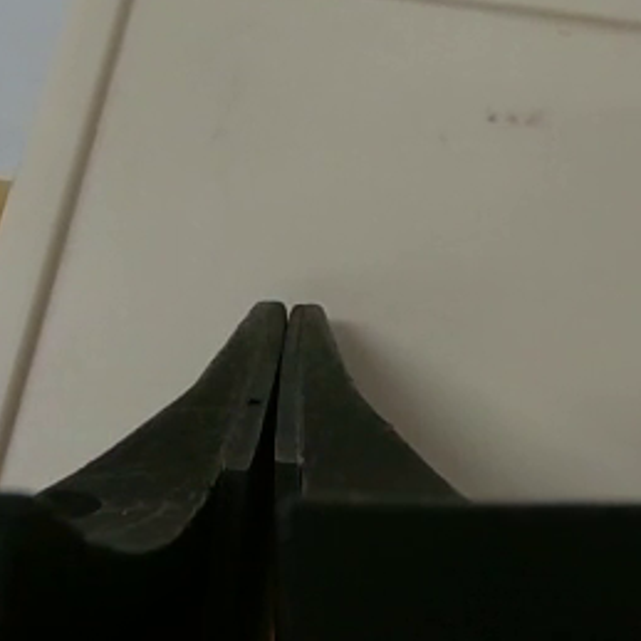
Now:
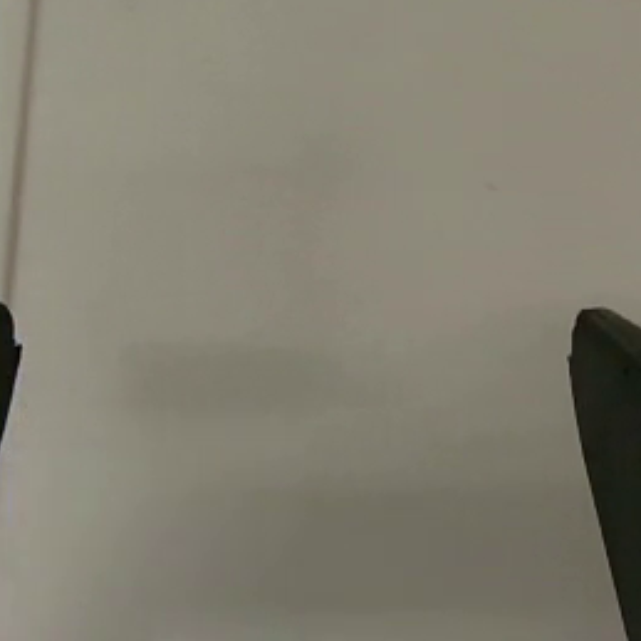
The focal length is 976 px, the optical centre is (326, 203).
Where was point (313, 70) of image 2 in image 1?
[454, 277]
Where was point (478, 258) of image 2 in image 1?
out of view
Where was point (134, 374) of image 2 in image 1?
out of view
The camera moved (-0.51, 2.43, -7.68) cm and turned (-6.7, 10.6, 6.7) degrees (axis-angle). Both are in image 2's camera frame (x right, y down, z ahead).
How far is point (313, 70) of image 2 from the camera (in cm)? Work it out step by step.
Match in image 1: (454, 277)
Lens distortion: small
With the camera's turn undone = (454, 277) rotated by (6.7, -10.6, -6.7) degrees = (274, 158)
Parallax in y = 158 - 70 = 88 px
Pixels from centre = 158 - 203 = -45 px
Depth = (focal length * move down - pixels from centre * move ahead) / parallax = (976 * 2.43 - (-45) * (-7.68)) / 88 = (2371.68 - 345.6) / 88 = 2026.08 / 88 = 23.0 cm
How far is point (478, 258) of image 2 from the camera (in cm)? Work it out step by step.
Match in image 1: out of view, so can't triangulate
Estimated depth ≈ 22.4 cm
